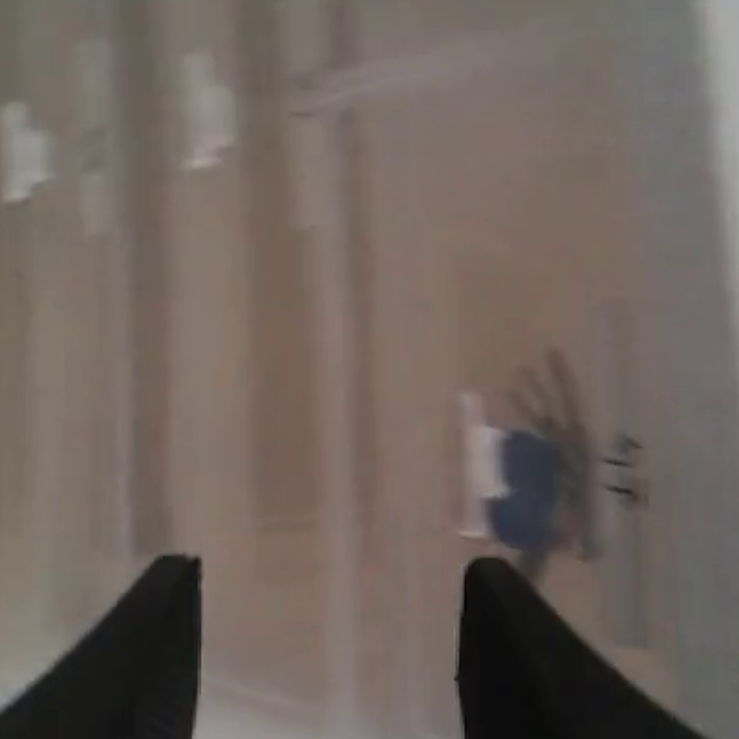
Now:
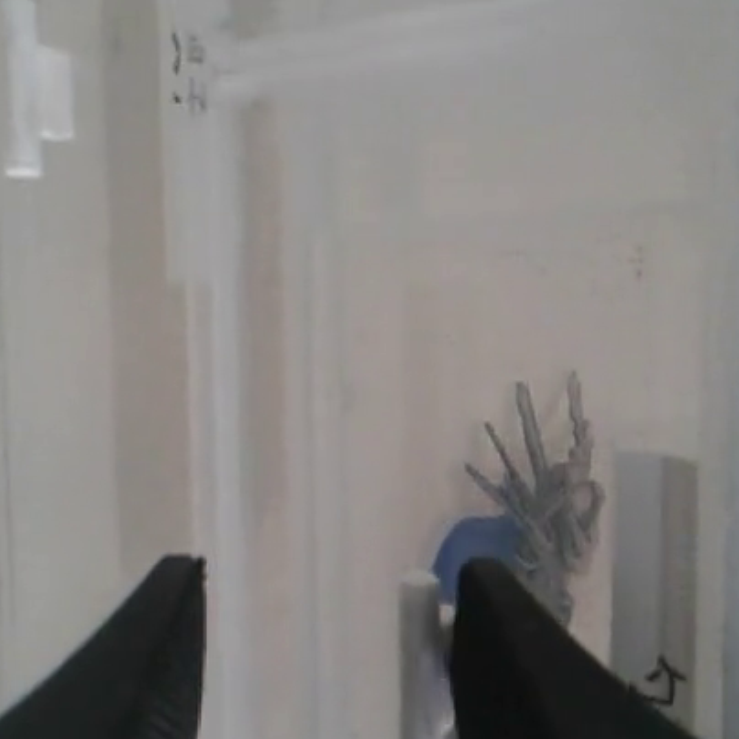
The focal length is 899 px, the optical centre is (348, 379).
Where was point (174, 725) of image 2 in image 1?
on the gripper
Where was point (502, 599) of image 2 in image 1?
on the gripper
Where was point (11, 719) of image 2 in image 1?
on the gripper
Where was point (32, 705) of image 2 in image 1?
on the gripper
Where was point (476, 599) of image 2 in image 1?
on the gripper
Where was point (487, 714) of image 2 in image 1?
on the gripper
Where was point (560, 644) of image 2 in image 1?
on the gripper
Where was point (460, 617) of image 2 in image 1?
on the gripper
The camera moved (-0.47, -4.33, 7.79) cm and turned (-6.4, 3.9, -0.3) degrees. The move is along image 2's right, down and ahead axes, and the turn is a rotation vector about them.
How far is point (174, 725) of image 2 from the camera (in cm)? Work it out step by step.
In image 1: it moves with the camera, so can't triangulate
Depth ≈ 9.4 cm
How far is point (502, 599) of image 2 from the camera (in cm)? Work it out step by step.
In image 1: it moves with the camera, so can't triangulate
Depth ≈ 10.4 cm
